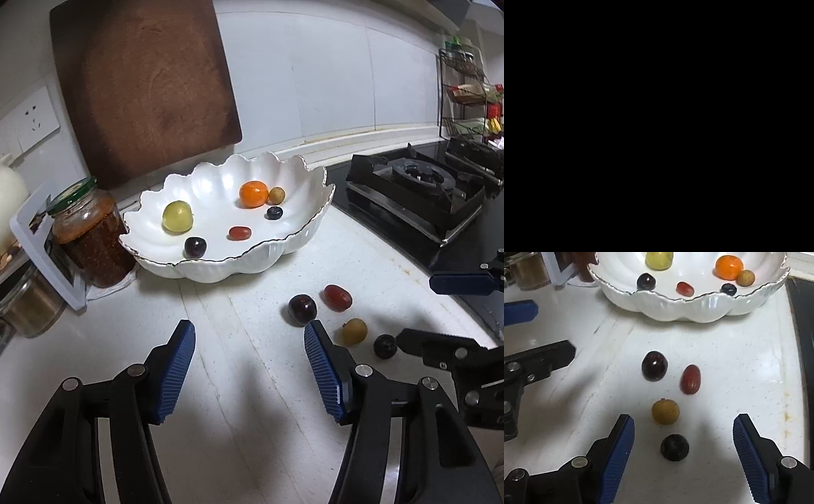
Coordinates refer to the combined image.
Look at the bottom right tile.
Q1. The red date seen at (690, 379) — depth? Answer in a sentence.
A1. The red date seen at (690, 379) has a depth from the camera of 0.203 m.

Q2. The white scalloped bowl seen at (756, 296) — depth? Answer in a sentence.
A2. The white scalloped bowl seen at (756, 296) has a depth from the camera of 0.204 m.

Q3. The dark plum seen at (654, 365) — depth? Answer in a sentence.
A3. The dark plum seen at (654, 365) has a depth from the camera of 0.211 m.

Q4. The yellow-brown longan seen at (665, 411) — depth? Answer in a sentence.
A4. The yellow-brown longan seen at (665, 411) has a depth from the camera of 0.183 m.

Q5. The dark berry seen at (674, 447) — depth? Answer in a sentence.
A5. The dark berry seen at (674, 447) has a depth from the camera of 0.167 m.

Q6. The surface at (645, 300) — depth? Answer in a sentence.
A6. The surface at (645, 300) has a depth from the camera of 0.209 m.

